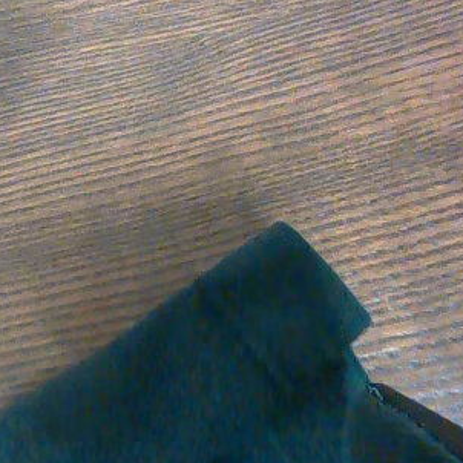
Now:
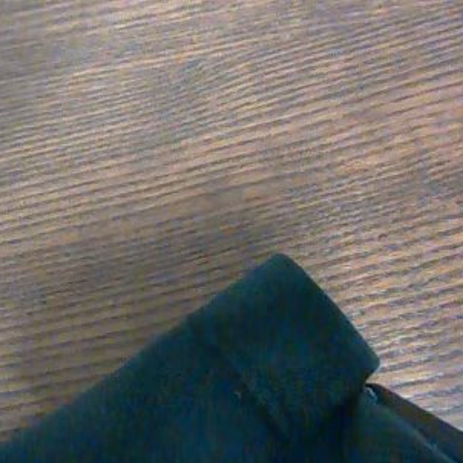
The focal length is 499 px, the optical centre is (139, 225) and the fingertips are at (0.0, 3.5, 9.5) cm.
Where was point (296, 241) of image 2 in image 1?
[293, 206]
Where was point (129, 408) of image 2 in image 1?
[139, 365]
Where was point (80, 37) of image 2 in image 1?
[87, 14]
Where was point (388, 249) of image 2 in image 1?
[379, 213]
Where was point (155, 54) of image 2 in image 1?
[159, 30]
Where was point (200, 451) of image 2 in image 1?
[204, 402]
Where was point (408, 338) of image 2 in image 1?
[396, 295]
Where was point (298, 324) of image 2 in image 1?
[295, 287]
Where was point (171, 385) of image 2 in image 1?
[177, 344]
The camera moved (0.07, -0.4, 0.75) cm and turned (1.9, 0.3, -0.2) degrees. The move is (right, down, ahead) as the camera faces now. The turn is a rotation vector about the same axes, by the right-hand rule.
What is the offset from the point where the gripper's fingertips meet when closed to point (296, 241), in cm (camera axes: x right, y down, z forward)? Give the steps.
In image 1: (293, 206)
Lens distortion: small
Without the rotation = (293, 206) rotated by (-1.9, -0.3, 0.2) degrees = (290, 223)
Disparity in y = 223 - 241 = -18 px
Pixels from centre = 223 - 225 = -2 px
Depth = (focal length * move down - pixels from centre * move ahead) / disparity = (499 * (-0.4) - (-2) * 0.75) / (-18) = (-199.6 - (-1.5)) / (-18) = -198.1 / (-18) = 11.0 cm
Right of the camera = (x - centre x) * depth / focal length = (296 - 139) * 11.0 / 499 = 3.5 cm
Down from the camera = (y - centre y) * depth / focal length = (241 - 225) * 11.0 / 499 = 0.4 cm
From the fingertips = (right, down, depth) - fingertips = (3.5, 0.4, 11.0) - (0.0, 3.5, 9.5) = (3.5, -3.1, 1.5) cm
Between the fingers? no
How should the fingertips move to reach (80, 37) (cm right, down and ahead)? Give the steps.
In image 1: (87, 14)
Lens distortion: small
Without the rotation = (87, 14) rotated by (-1.9, -0.3, 0.2) degrees = (86, 33)
Disparity in x = 86 - 80 = 6 px, too small to triangulate
Depth by eye ≈ 13.6 cm
Right of the camera = (x - centre x) * depth / focal length = (80 - 139) * 13.6 / 499 = -1.6 cm
Down from the camera = (y - centre y) * depth / focal length = (37 - 225) * 13.6 / 499 = -5.1 cm
From the fingertips = (right, down, depth) - fingertips = (-1.6, -5.1, 13.6) - (0.0, 3.5, 9.5) = (-1.6, -8.6, 4.1) cm
Between the fingers? no
